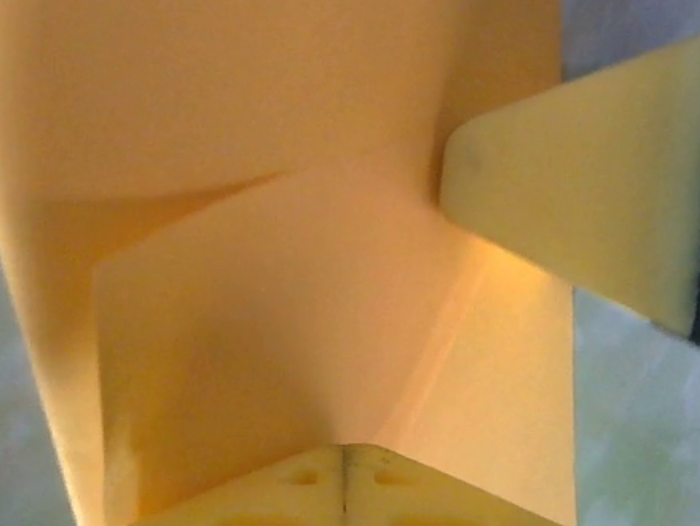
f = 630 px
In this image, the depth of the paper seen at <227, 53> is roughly 7.3 cm.
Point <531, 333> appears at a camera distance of 12.4 cm.
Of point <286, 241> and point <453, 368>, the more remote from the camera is point <453, 368>.
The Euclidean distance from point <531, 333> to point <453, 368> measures 2.3 cm.
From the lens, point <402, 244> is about 9.6 cm away.
